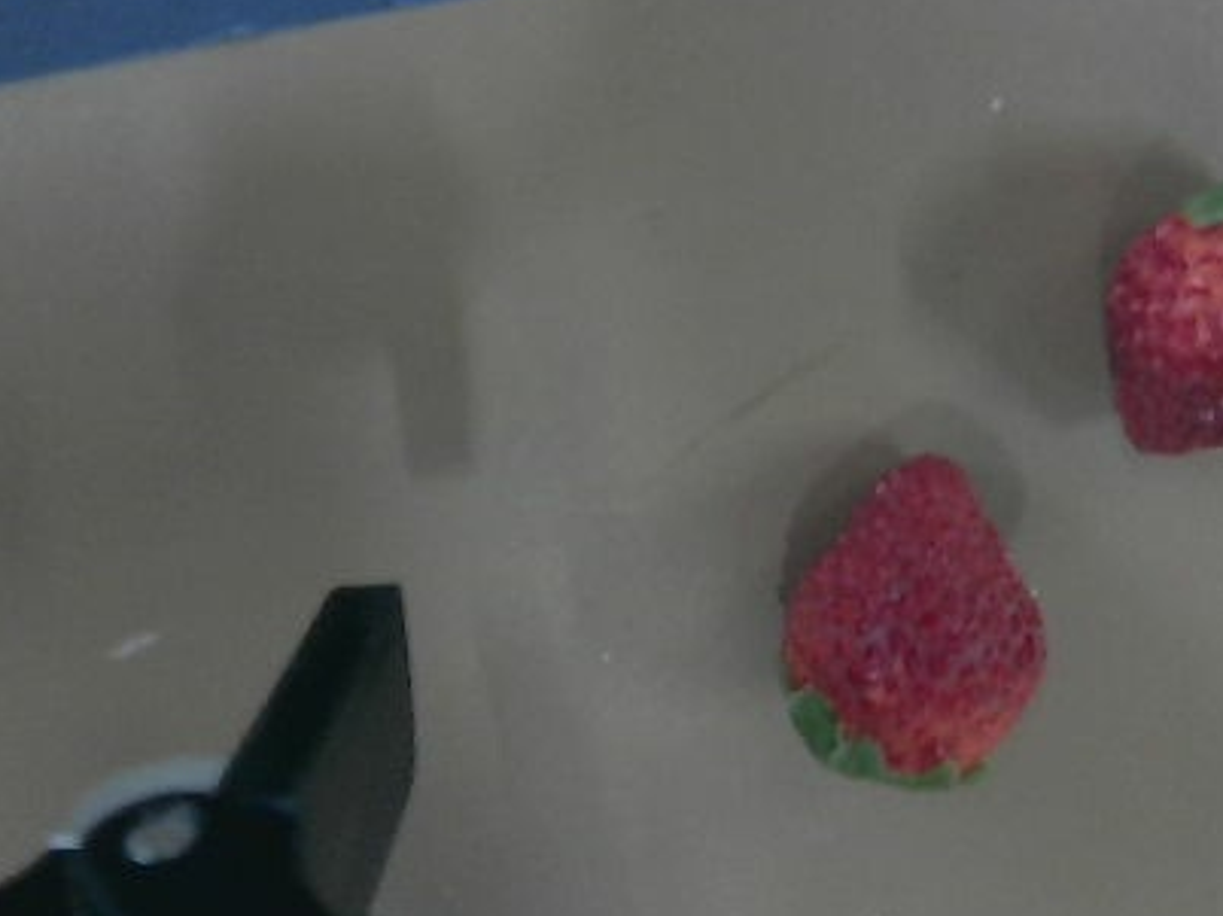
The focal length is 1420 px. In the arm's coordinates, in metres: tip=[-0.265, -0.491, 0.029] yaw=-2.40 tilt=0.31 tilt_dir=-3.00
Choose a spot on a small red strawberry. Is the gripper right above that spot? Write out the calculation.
Small red strawberry: pixel (911, 622)
Going straight down, the gripper lands at: (771, 499)
Gap right in the image: about 0.011 m
Gap up in the image: about -0.004 m
Image right, in the arm's axes = (cos(yaw), sin(yaw)) = (cos(-2.40), sin(-2.40)) = (-0.737, -0.675)
Image up, in the arm's axes = (-sin(yaw), cos(yaw)) = (0.675, -0.737)
Move = gap right * image right + gap up * image up = 0.011 * (-0.737, -0.675) + (-0.004) * (0.675, -0.737) = (-0.011, -0.004) m
Target = tip + move = (-0.265, -0.491) + (-0.011, -0.004) = (-0.276, -0.495) m
Length of the move = sqrt((-0.011)^2 + (-0.004)^2) = 0.012 m
Lined up (within 0.02 m)? 0.012 < 0.02, so yes
